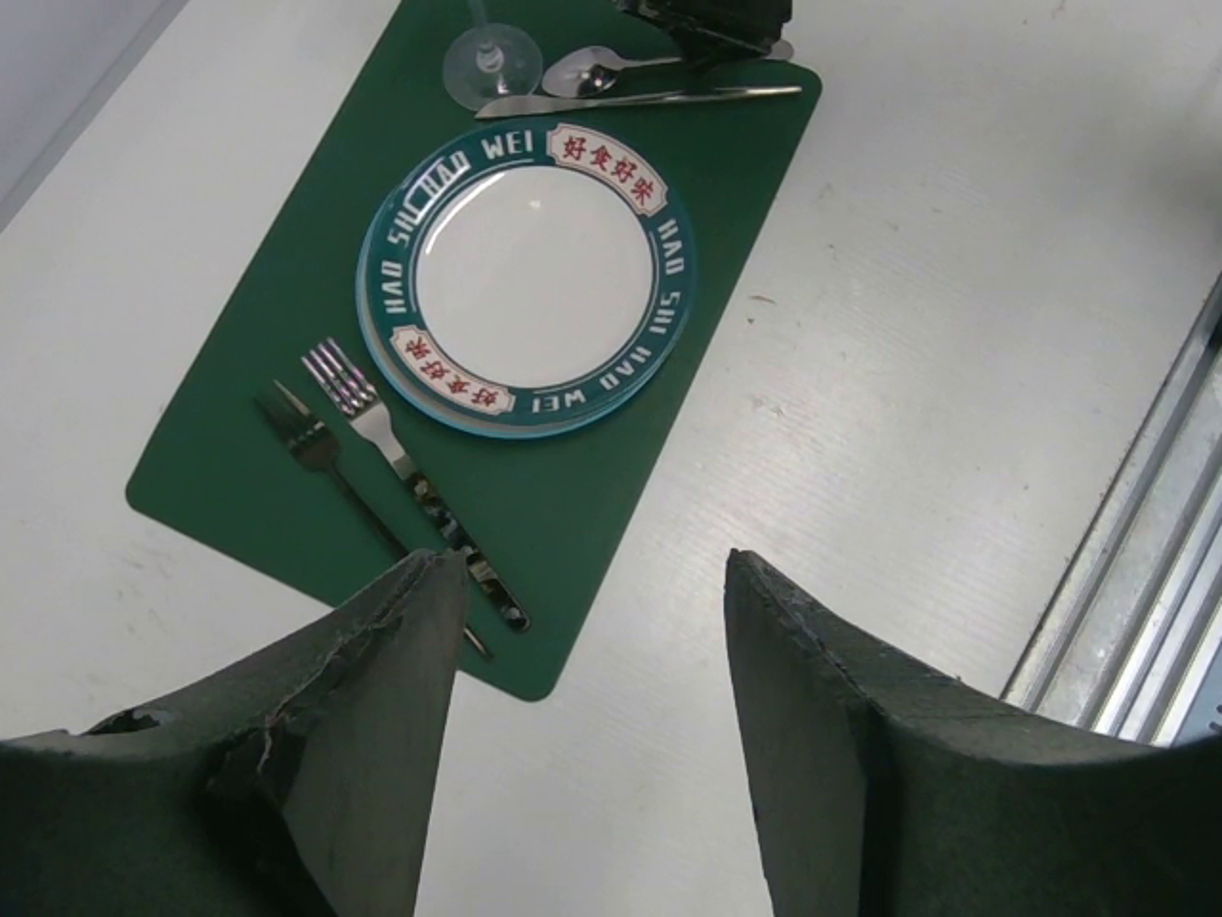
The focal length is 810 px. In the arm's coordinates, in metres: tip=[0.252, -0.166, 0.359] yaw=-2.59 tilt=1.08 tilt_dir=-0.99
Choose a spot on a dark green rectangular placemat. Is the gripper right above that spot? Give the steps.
Dark green rectangular placemat: at (543, 495)
Spot straight below the gripper: (614, 661)
Error right in the image ≈ -0.043 m
Error up in the image ≈ 0.098 m
Image right, in the arm's axes = (cos(yaw), sin(yaw)) = (cos(-2.59), sin(-2.59)) = (-0.852, -0.524)
Image up, in the arm's axes = (-sin(yaw), cos(yaw)) = (0.524, -0.852)
Move = error right · image right + error up · image up = -0.043 · (-0.852, -0.524) + 0.098 · (0.524, -0.852) = (0.088, -0.061) m
Target = tip + move = (0.252, -0.166) + (0.088, -0.061) = (0.340, -0.227) m
Length of the move = √(0.088² + (-0.061)²) = 0.107 m
Lined up (within 0.02 m)? 0.107 ≥ 0.02, so no
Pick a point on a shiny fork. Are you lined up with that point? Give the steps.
Shiny fork: at (331, 367)
Spot straight below the gripper: (614, 661)
Error right in the image ≈ -0.180 m
Error up in the image ≈ 0.182 m
Image right, in the arm's axes = (cos(yaw), sin(yaw)) = (cos(-2.59), sin(-2.59)) = (-0.852, -0.524)
Image up, in the arm's axes = (-sin(yaw), cos(yaw)) = (0.524, -0.852)
Move = error right · image right + error up · image up = -0.180 · (-0.852, -0.524) + 0.182 · (0.524, -0.852) = (0.249, -0.061) m
Target = tip + move = (0.252, -0.166) + (0.249, -0.061) = (0.501, -0.227) m
Length of the move = √(0.249² + (-0.061)²) = 0.256 m
Lined up (within 0.02 m)? 0.256 ≥ 0.02, so no
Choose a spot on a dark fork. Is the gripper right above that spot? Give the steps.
Dark fork: at (314, 444)
Spot straight below the gripper: (614, 661)
Error right in the image ≈ -0.189 m
Error up in the image ≈ 0.132 m
Image right, in the arm's axes = (cos(yaw), sin(yaw)) = (cos(-2.59), sin(-2.59)) = (-0.852, -0.524)
Image up, in the arm's axes = (-sin(yaw), cos(yaw)) = (0.524, -0.852)
Move = error right · image right + error up · image up = -0.189 · (-0.852, -0.524) + 0.132 · (0.524, -0.852) = (0.230, -0.013) m
Target = tip + move = (0.252, -0.166) + (0.230, -0.013) = (0.482, -0.179) m
Length of the move = √(0.230² + (-0.013)²) = 0.230 m
Lined up (within 0.02 m)? 0.230 ≥ 0.02, so no
